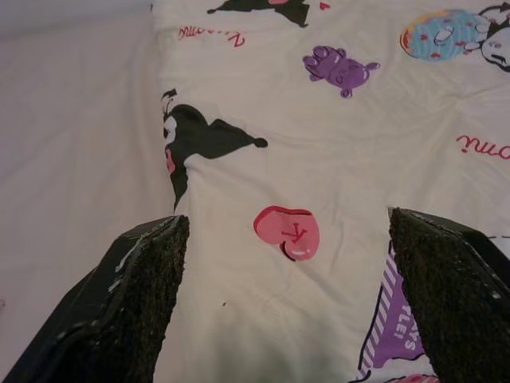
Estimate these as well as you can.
Prompt: Give me a length estimate for the pink heart. Report lengths in millimeters. Digits only.
Response: 72

Prompt: Checking: how far is the pink heart from my camera right now? Report lengths in millimeters. Digits only.
Response: 348

